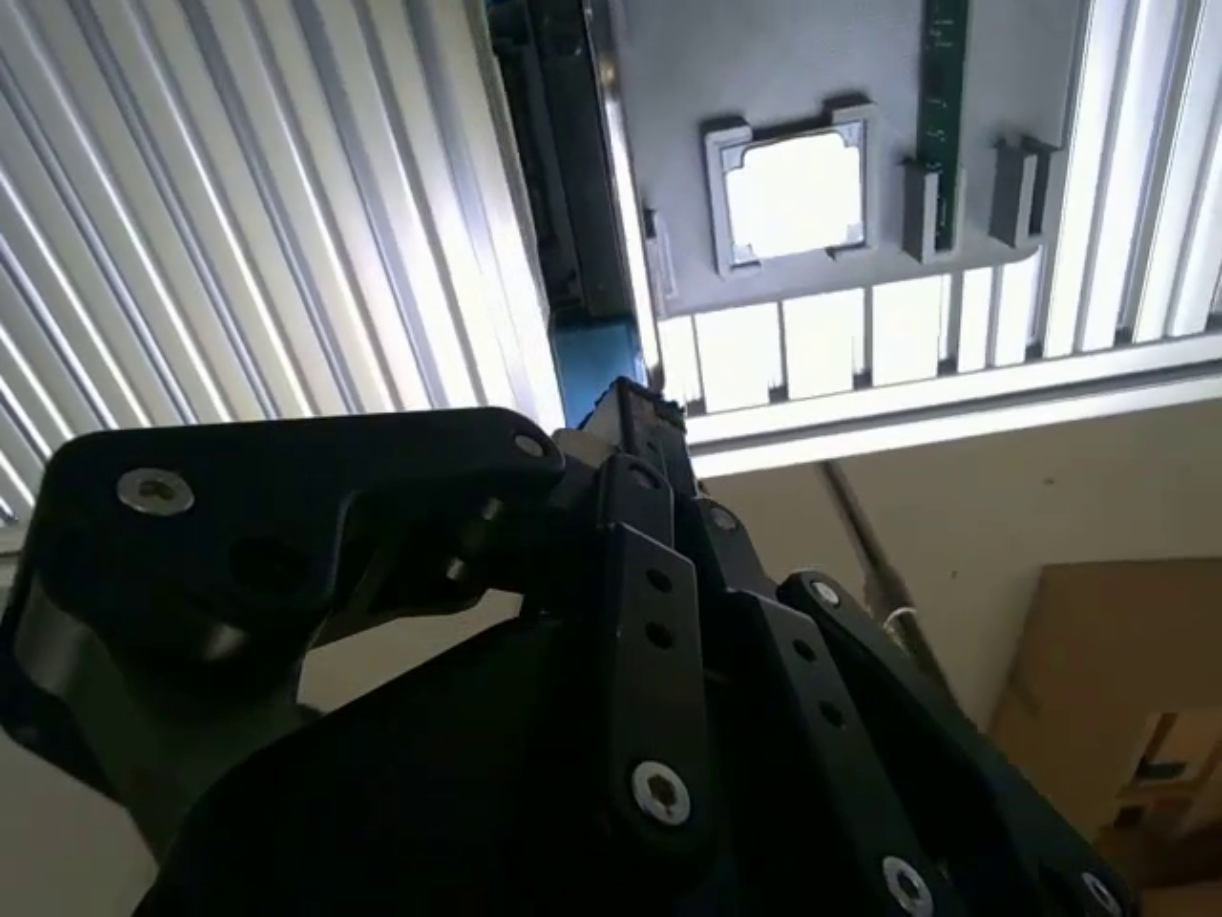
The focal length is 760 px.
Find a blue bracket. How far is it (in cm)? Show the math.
Position in the image: (600, 356)
Edges: (558, 375), (643, 363)
Span in pixels = √((643 − 558)² + (375 − 363)²) = 86 px
Actual span ≈ 2.0 cm
Distance from the camera = focal length × actual span / span in pixels = 760 × 2.0 / 86 = 17.7 cm
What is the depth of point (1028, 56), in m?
0.271
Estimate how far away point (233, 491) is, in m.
0.078
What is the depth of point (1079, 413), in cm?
35.8
